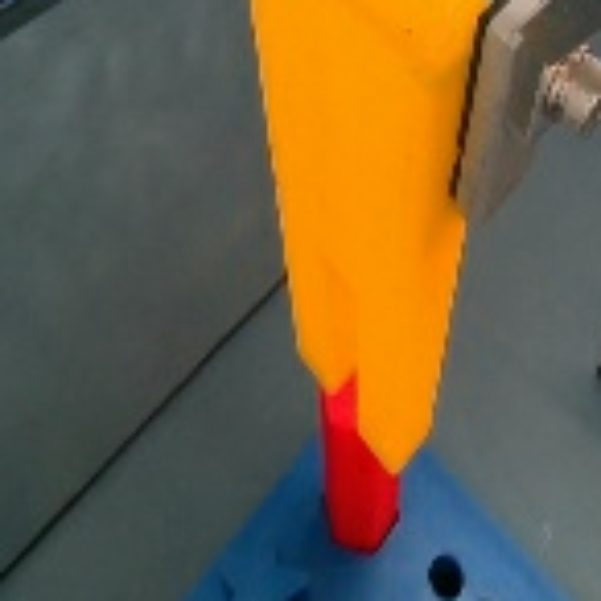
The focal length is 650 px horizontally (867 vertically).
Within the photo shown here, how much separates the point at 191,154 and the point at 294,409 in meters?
0.155

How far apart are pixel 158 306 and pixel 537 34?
383mm

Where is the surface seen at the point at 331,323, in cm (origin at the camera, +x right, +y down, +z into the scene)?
(1.1, 0.6, 22.5)

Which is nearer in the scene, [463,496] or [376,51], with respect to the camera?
[376,51]

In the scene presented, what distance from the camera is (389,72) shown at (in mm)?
116

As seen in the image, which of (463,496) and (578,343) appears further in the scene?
(578,343)

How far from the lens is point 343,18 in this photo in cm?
12.0

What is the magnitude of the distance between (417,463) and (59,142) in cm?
27.3

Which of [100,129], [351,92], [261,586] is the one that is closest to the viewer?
[351,92]

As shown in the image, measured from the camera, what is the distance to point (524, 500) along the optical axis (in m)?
0.420

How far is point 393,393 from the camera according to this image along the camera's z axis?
0.197 metres

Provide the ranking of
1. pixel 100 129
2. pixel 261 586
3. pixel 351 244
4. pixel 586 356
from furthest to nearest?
pixel 586 356, pixel 100 129, pixel 261 586, pixel 351 244

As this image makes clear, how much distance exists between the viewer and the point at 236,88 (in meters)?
0.479

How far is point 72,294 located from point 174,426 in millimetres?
97

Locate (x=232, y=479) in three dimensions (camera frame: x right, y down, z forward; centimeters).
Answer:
(-4.4, 8.8, 44.1)

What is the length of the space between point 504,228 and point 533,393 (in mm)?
116

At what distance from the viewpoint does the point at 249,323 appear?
49.5cm

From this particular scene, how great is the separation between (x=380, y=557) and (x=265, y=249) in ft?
0.668

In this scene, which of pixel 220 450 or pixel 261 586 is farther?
pixel 220 450

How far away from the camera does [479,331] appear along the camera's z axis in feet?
1.575

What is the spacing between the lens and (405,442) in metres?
0.226

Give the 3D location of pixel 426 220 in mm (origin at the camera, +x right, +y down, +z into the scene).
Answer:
(28, -13, 140)

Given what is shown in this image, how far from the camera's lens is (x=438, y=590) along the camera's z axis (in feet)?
1.236
